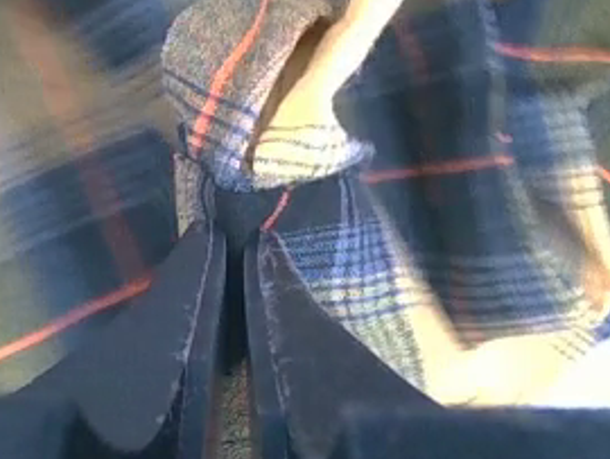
The z-distance from the camera to pixel x=116, y=14 is 20 centimetres.
The estimated depth of pixel x=57, y=84 from the camera is 22 centimetres.
Looking at pixel x=288, y=299 and pixel x=412, y=109, the one further back is pixel x=412, y=109.
